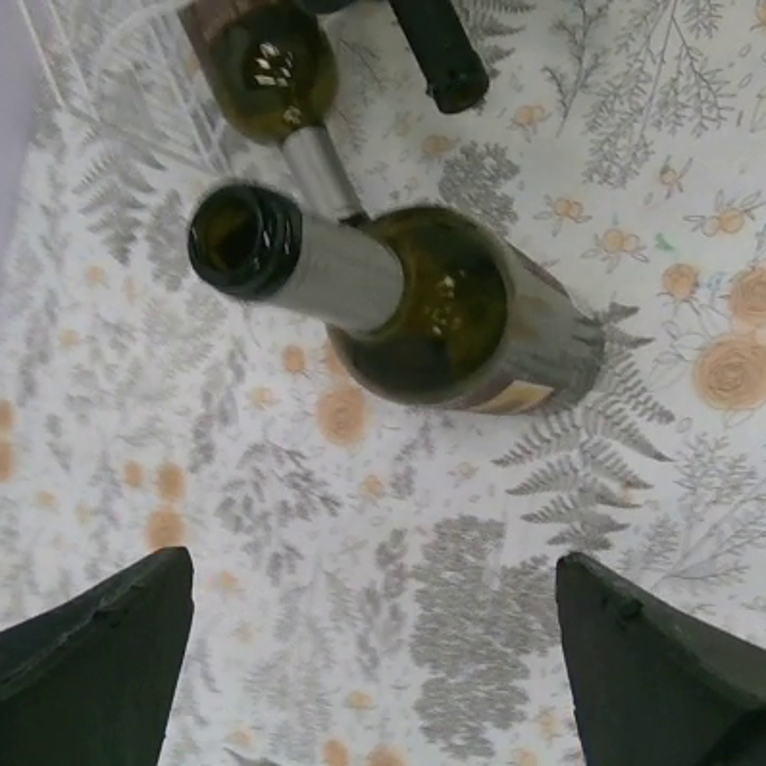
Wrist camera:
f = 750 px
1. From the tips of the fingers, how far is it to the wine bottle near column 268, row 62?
14.1 inches
